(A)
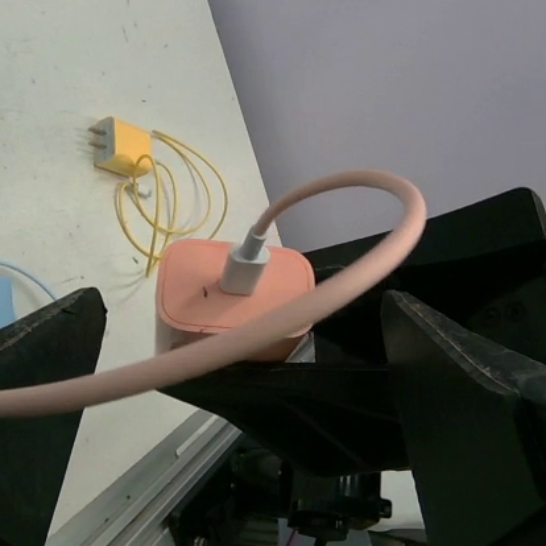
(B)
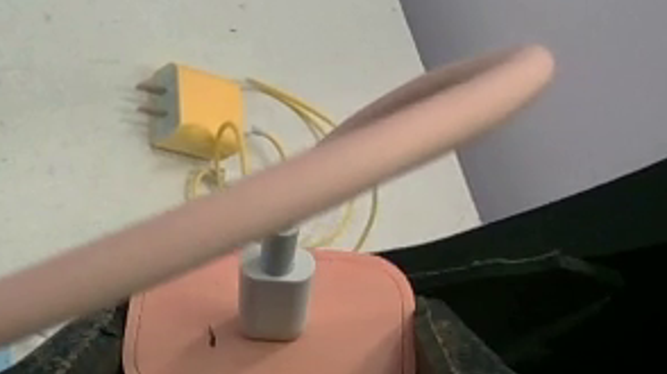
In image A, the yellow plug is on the left.
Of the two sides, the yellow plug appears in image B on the left.
